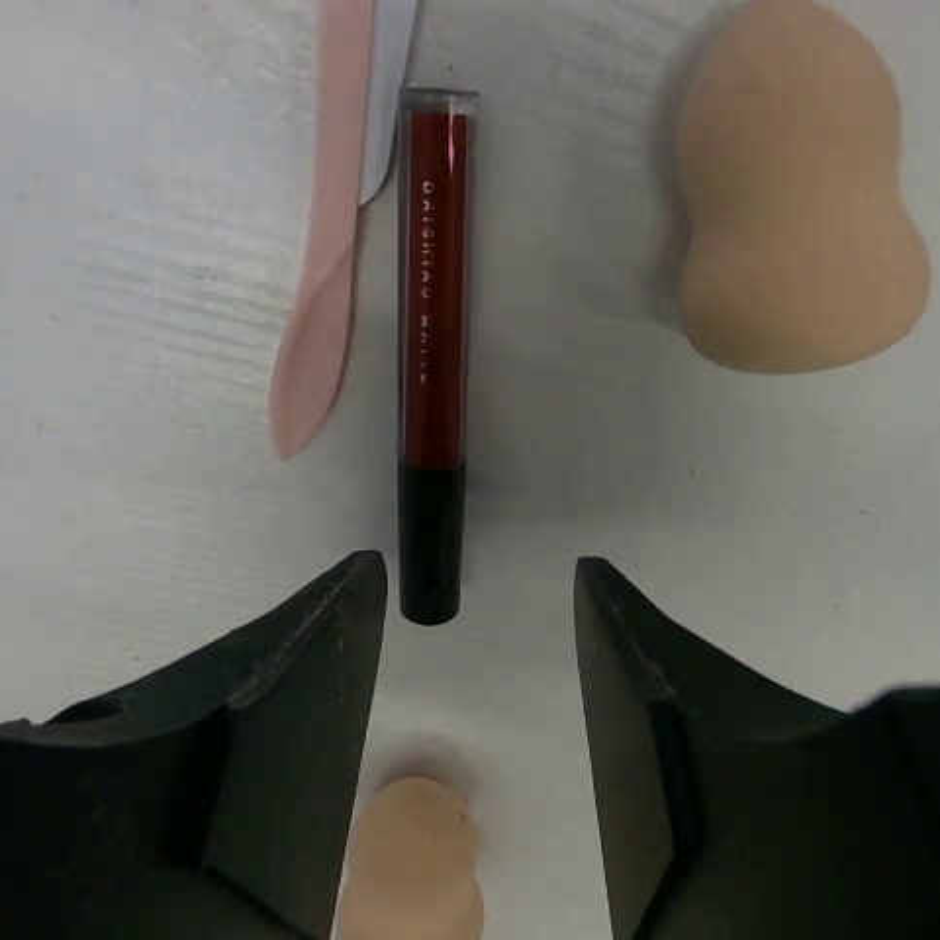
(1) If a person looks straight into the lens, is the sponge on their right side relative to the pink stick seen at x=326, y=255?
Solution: no
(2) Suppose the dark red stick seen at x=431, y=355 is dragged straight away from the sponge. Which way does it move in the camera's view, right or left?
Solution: left
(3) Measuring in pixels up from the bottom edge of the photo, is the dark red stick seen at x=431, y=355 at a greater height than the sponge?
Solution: no
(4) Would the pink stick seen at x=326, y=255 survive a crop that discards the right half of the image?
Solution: yes
